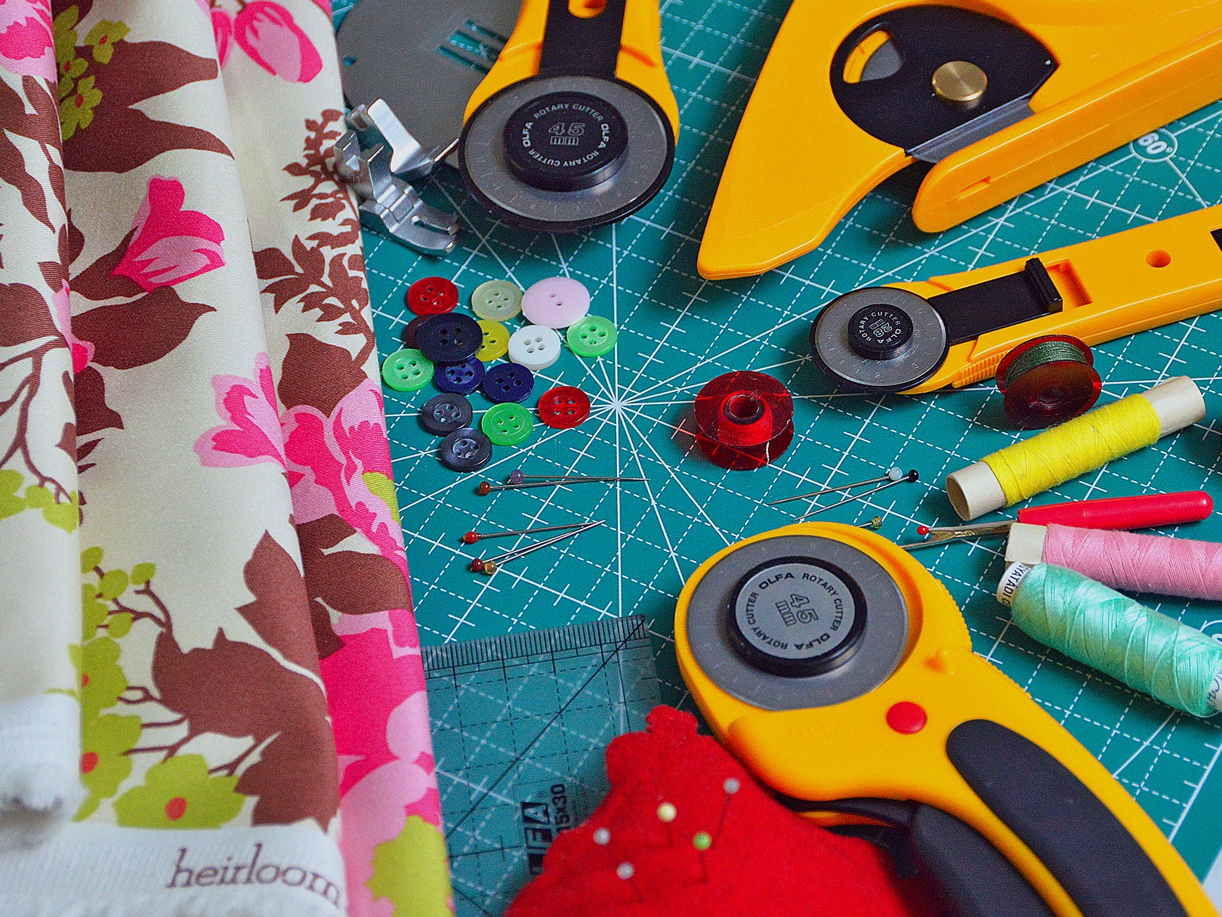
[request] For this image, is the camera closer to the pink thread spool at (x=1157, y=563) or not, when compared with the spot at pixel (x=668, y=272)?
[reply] yes
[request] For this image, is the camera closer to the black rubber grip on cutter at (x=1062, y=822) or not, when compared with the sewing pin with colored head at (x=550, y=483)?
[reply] yes
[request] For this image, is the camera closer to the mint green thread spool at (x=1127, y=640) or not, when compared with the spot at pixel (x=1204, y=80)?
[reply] yes
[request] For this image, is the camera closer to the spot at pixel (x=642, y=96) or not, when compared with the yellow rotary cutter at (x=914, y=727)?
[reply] no
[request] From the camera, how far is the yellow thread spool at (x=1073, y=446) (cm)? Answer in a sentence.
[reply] The estimated depth of the yellow thread spool at (x=1073, y=446) from the camera is 42.6 cm.
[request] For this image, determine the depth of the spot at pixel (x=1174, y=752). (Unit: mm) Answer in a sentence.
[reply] In camera coordinates, the spot at pixel (x=1174, y=752) has a depth of 395 mm.
